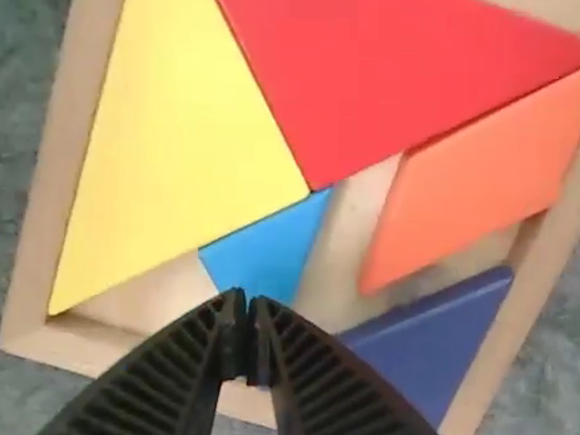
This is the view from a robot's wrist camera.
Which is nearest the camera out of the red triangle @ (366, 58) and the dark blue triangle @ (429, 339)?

The red triangle, it seems.

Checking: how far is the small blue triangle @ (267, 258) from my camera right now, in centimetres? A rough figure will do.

Depth: 14 centimetres.

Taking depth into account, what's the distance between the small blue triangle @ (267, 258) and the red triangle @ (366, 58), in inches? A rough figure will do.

About 2 inches, straight-line.

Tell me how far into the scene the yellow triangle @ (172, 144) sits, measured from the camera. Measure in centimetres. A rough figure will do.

Roughly 13 centimetres.

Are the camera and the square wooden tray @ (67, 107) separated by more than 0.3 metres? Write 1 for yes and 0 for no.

0

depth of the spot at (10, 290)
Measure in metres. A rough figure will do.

It's roughly 0.14 metres from the lens.

